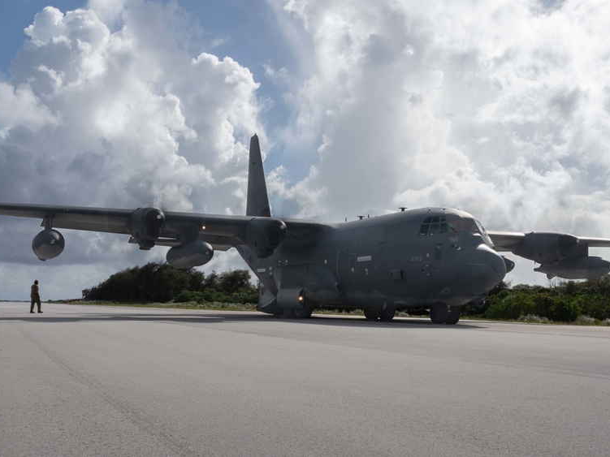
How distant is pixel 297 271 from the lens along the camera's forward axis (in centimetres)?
2810

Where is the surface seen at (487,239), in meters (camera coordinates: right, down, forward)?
(6.53, 0.41, 22.28)

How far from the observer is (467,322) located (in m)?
25.0

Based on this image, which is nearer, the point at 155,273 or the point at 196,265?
the point at 196,265

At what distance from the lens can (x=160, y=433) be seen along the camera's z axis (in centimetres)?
393

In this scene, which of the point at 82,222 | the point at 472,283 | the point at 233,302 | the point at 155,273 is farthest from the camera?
the point at 155,273

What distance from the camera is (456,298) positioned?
21.7 m

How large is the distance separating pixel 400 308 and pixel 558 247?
8542 mm

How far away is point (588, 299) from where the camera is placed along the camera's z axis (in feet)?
117

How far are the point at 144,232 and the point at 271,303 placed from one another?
28.6 ft

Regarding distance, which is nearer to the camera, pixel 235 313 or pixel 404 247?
pixel 404 247

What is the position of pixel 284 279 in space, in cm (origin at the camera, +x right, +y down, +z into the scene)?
(-96, 241, 2891)

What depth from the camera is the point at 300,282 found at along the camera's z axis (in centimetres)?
2780

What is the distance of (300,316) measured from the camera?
28263mm

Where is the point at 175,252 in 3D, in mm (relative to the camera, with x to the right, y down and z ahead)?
(-5244, 959, 24777)

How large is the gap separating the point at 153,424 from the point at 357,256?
2095 cm

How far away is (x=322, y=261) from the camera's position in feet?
88.3

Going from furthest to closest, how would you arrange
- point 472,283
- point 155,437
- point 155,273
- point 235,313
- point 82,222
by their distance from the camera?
1. point 155,273
2. point 235,313
3. point 82,222
4. point 472,283
5. point 155,437

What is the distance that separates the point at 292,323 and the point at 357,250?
4935 mm

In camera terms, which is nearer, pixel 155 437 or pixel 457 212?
pixel 155 437

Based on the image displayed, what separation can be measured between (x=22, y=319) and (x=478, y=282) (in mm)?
15858

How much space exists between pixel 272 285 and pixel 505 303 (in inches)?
514

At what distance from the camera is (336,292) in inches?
1032
